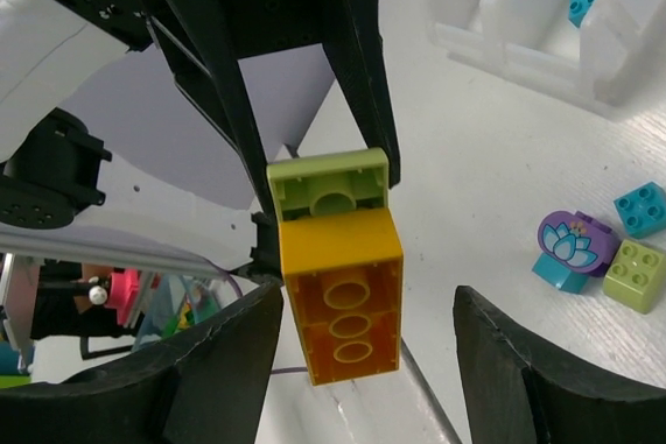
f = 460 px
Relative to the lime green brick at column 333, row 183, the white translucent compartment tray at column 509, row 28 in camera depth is farther.
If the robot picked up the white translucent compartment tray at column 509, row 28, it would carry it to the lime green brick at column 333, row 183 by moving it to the left in the frame.
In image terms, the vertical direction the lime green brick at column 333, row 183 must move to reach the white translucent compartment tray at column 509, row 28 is up.
